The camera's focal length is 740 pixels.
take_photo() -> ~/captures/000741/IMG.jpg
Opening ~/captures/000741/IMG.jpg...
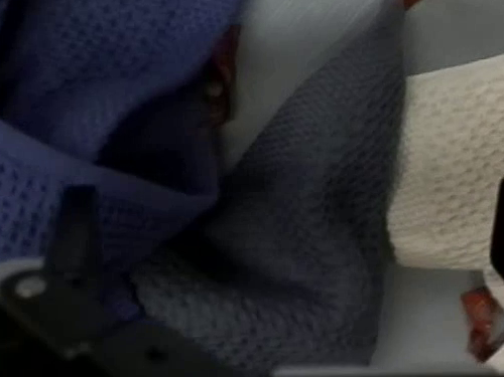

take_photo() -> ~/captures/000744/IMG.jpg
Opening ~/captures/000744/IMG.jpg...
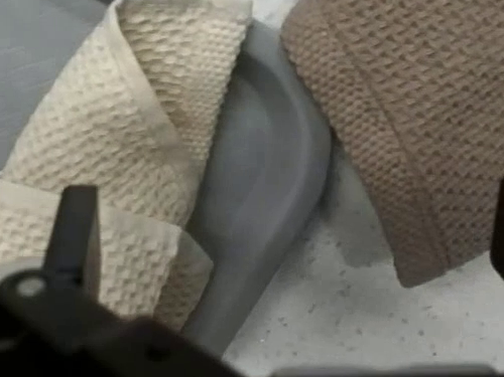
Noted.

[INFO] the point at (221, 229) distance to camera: 0.30 meters
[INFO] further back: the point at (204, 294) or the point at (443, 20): the point at (204, 294)
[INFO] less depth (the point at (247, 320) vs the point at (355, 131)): the point at (355, 131)
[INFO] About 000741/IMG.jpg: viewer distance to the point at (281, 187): 0.28 meters
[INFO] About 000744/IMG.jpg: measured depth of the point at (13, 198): 0.24 meters
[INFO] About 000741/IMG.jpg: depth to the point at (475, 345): 0.35 meters
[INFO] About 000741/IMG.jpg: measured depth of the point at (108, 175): 0.20 meters
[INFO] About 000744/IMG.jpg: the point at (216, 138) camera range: 0.29 meters
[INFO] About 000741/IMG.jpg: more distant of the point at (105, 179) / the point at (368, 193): the point at (368, 193)
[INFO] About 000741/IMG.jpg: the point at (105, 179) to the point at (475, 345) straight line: 0.22 meters
